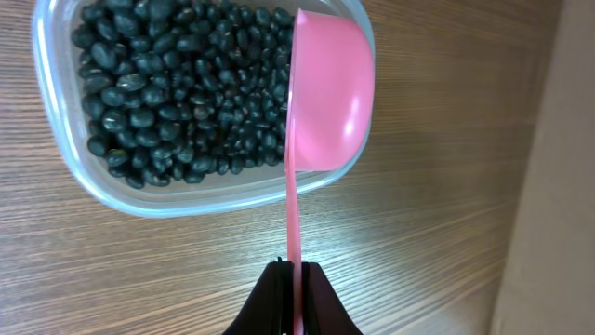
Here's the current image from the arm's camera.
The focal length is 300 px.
What depth does the camera see the surface at 458,183 at (millimeters)? Roughly is fine. Digits only. 380
What depth does the camera see the surface at 405,58 at (millimeters)? Roughly is fine. Digits only. 289
What depth does the camera see the surface at 85,253 at (millimeters)? Roughly is fine. Digits only. 195
